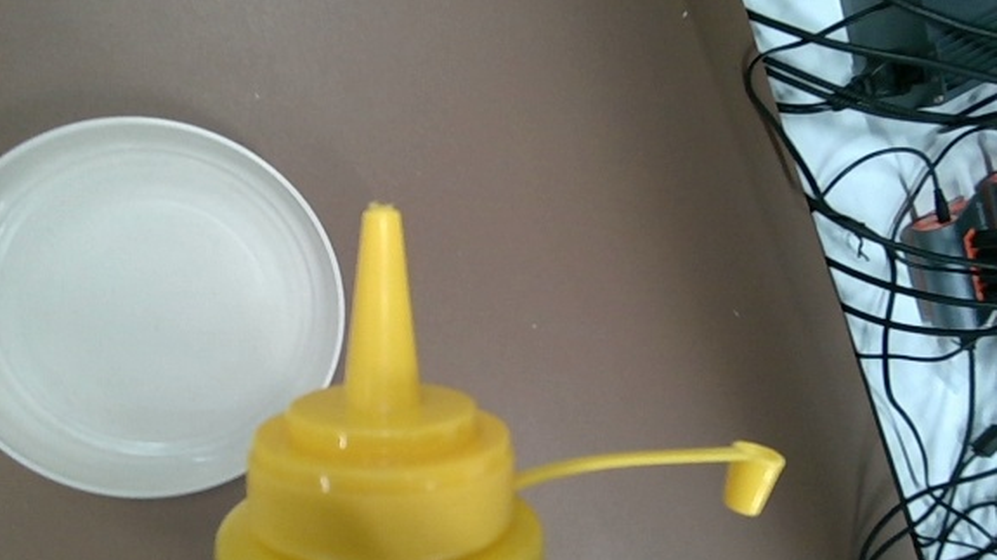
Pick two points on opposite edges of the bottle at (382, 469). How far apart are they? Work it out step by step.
Real span ≈ 3.9 cm
Edge pixels: (248, 469), (514, 469)
Apparent span = 514 - 248 = 266 px
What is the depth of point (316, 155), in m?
0.375
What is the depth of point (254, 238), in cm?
36.5
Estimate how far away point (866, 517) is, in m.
0.546
